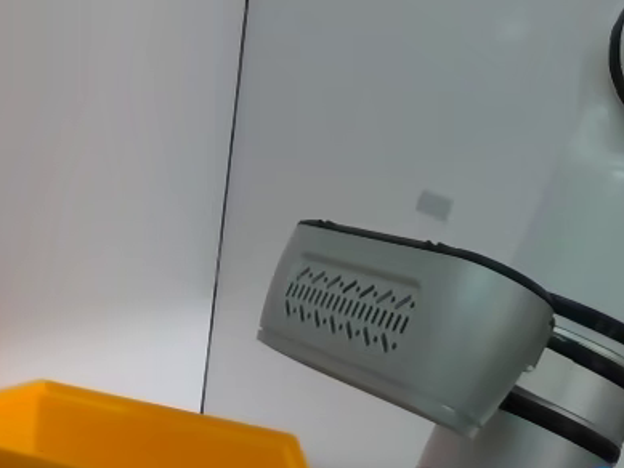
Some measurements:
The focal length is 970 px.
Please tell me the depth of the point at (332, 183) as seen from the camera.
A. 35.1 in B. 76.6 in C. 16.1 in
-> A.
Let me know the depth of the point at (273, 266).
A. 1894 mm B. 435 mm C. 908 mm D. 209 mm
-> C.
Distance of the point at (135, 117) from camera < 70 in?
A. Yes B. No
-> A.
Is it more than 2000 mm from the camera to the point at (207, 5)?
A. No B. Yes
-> A.
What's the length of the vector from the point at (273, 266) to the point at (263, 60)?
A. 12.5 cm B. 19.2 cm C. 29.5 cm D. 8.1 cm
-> B.
